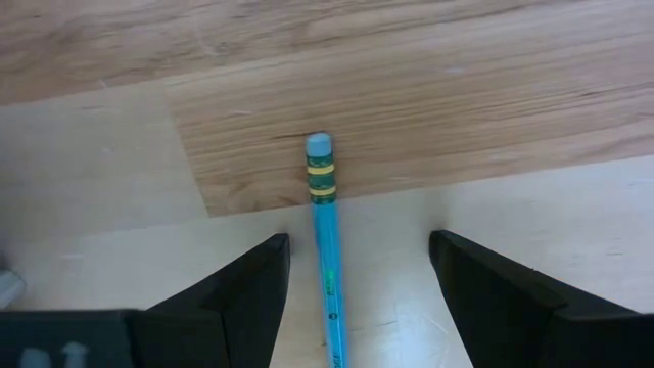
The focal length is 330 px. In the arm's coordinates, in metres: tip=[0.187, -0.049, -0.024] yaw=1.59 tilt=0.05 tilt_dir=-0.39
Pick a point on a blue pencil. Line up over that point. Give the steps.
Blue pencil: pixel (319, 141)
Where the gripper would land: (360, 245)
Error right in the picture ≈ -0.012 m
Error up in the picture ≈ 0.037 m
Picture right, in the arm's axes = (cos(yaw), sin(yaw)) = (cos(1.59), sin(1.59)) = (-0.019, 1.000)
Picture up, in the arm's axes = (-sin(yaw), cos(yaw)) = (-1.000, -0.019)
Move = error right × picture right + error up × picture up = -0.012 × (-0.019, 1.000) + 0.037 × (-1.000, -0.019) = (-0.037, -0.013) m
Goal = tip + move = (0.187, -0.049) + (-0.037, -0.013) = (0.150, -0.062) m
Length of the move = √((-0.037)² + (-0.013)²) = 0.039 m
Lined up before moving (within 0.02 m)? 0.039 ≥ 0.02, so no
